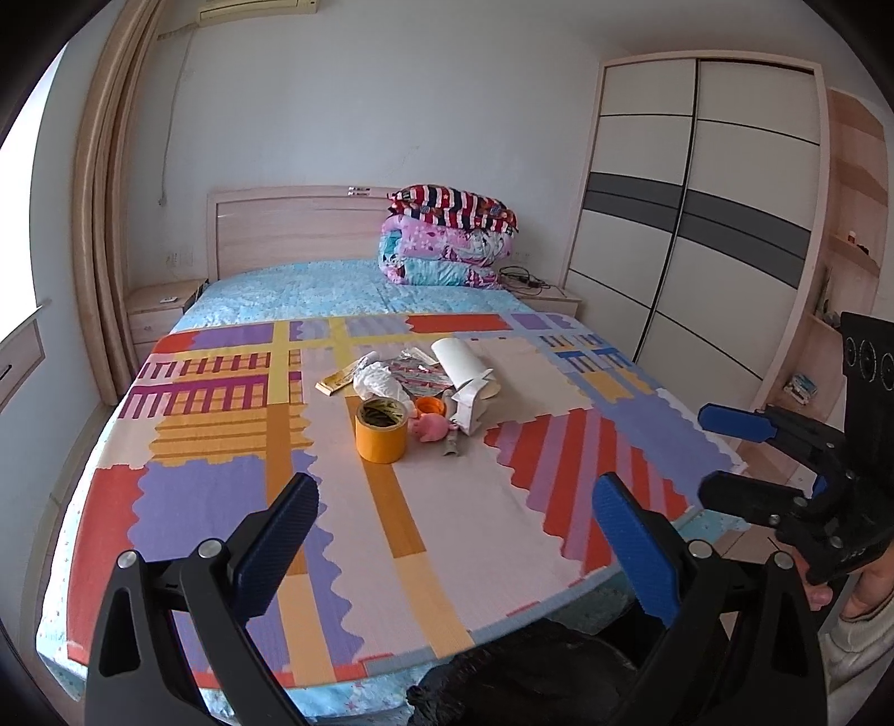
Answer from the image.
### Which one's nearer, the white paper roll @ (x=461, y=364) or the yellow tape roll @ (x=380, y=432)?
the yellow tape roll

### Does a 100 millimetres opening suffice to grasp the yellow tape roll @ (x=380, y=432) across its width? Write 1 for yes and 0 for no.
1

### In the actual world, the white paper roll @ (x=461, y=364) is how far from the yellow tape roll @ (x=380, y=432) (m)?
0.160 metres

